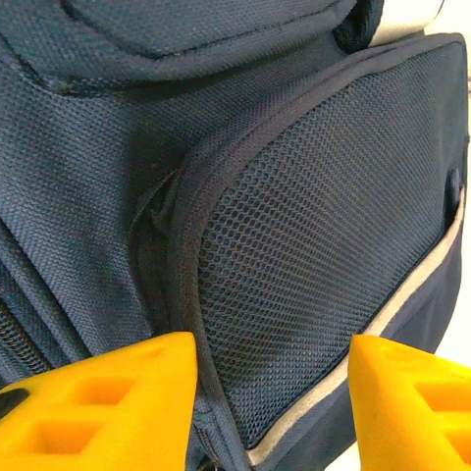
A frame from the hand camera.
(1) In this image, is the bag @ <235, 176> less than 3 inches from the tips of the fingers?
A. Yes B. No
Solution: A. Yes
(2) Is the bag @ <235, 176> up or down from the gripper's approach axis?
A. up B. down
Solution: A. up
